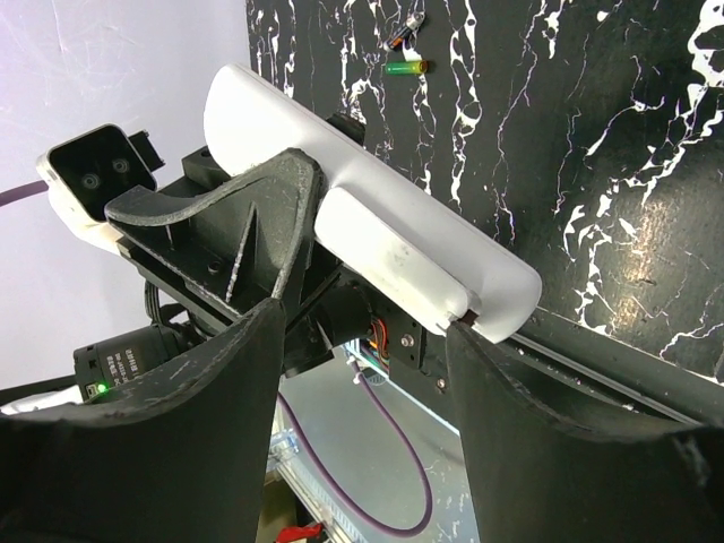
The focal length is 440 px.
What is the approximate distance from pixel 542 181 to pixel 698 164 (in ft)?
0.306

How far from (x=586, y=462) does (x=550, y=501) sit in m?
0.016

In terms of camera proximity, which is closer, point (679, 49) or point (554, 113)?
point (679, 49)

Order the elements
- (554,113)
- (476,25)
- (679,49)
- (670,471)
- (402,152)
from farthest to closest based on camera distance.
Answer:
(402,152)
(476,25)
(554,113)
(679,49)
(670,471)

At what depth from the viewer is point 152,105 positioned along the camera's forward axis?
578 millimetres

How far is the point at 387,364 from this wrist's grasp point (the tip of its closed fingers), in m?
0.379

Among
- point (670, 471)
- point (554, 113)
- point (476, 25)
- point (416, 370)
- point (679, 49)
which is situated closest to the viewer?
point (670, 471)

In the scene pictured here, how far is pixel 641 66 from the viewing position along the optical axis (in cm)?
24.7

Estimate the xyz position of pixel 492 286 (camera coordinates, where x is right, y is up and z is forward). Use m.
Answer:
(0.042, -0.003, 0.148)

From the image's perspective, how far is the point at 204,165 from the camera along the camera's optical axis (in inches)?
8.75

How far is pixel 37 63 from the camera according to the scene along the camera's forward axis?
0.497 metres

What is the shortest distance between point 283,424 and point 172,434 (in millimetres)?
852

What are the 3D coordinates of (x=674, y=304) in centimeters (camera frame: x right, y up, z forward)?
(18.6, -1.7, 26.5)

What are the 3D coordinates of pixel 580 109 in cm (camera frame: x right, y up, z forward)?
(13.6, 10.6, 27.9)

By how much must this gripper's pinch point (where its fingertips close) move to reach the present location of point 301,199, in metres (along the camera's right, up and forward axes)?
(-0.020, 0.045, 0.001)

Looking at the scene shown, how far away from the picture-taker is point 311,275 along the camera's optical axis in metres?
0.206

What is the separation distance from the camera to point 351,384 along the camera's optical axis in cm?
60.4

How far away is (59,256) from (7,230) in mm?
62

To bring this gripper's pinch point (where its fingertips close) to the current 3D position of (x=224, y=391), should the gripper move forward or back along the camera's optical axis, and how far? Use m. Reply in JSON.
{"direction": "back", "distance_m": 0.062}

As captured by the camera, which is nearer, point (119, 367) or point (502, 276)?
point (502, 276)

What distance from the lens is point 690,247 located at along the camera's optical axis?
25.1 centimetres

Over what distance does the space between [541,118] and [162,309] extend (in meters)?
0.276

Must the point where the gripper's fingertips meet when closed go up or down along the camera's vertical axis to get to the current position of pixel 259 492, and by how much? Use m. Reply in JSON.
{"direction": "down", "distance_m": 0.037}

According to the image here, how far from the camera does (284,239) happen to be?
16.8 cm

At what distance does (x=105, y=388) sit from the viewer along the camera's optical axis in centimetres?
23.6

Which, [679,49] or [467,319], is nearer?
[467,319]

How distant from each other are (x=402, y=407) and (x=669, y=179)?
36.7 cm
